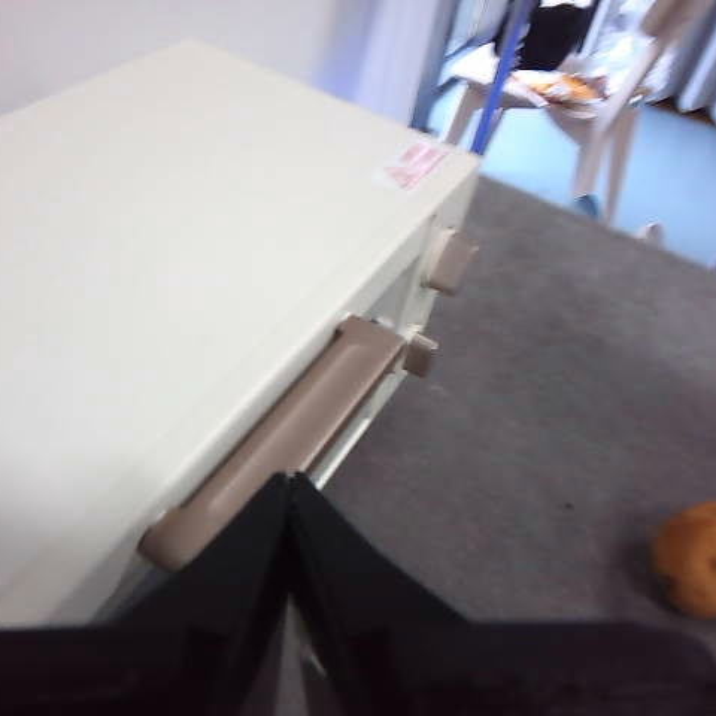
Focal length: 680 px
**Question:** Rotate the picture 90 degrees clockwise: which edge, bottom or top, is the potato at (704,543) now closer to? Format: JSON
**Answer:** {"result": "bottom"}

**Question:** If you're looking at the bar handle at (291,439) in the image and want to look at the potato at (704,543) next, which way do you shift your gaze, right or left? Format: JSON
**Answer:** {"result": "right"}

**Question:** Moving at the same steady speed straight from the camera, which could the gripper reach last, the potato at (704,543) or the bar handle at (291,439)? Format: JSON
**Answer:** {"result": "the potato"}

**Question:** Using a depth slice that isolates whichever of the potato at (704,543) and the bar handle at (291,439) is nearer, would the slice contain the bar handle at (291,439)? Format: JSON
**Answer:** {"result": "yes"}

